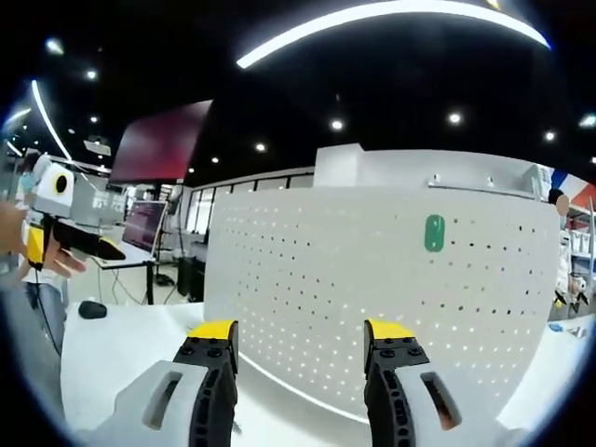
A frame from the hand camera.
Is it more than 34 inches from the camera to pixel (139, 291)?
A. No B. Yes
B

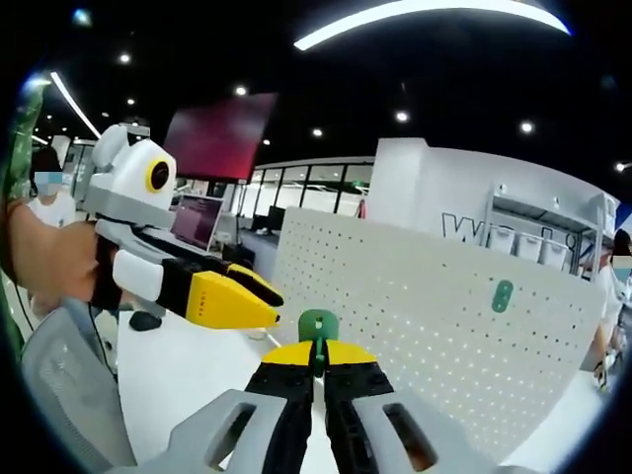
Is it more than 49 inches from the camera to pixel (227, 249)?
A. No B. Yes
B

